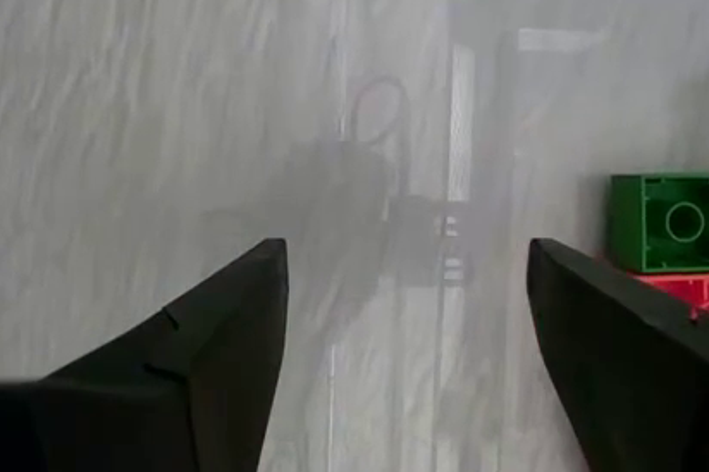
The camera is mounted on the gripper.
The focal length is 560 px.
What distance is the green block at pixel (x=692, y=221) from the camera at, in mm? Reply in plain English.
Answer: About 184 mm from the camera.
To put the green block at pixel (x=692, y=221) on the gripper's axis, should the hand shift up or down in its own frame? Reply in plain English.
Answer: Move down.
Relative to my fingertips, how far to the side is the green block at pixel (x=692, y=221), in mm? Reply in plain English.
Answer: Approximately 102 mm right.
